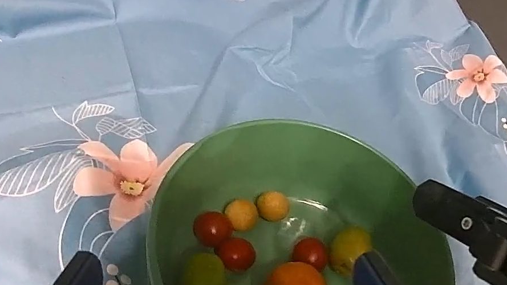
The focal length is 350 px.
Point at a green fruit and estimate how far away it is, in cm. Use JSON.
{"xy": [202, 281], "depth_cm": 21.5}
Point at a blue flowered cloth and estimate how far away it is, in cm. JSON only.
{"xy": [117, 61], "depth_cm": 38.6}
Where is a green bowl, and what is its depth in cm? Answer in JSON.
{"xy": [288, 130], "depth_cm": 26.3}
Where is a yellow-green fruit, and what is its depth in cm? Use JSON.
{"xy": [349, 245], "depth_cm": 25.1}
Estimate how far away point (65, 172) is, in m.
0.250
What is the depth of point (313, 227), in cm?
28.8
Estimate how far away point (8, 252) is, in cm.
21.6
